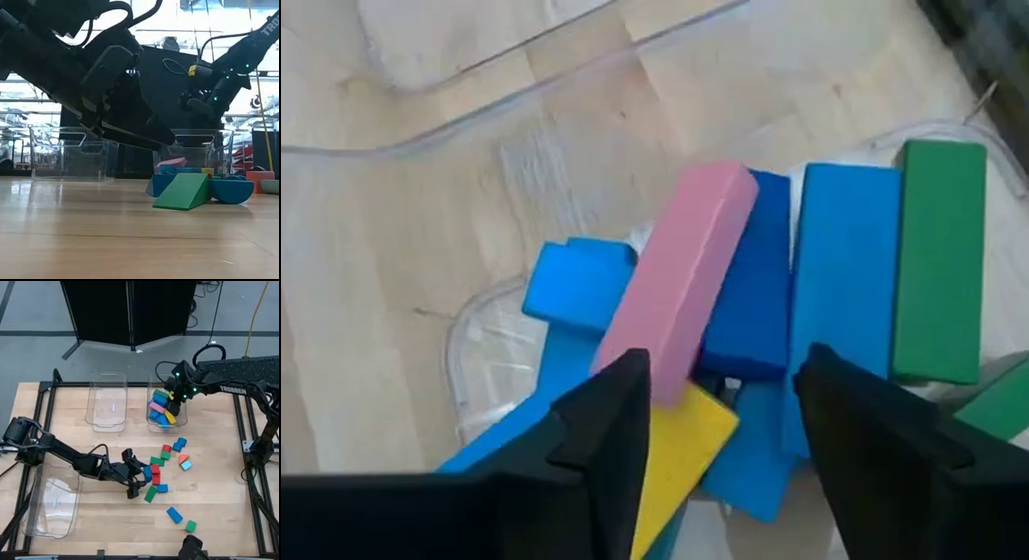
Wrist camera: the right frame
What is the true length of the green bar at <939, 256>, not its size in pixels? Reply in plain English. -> It's about 3.0 inches long.
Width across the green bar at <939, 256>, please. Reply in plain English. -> I'd say 1.0 inches.
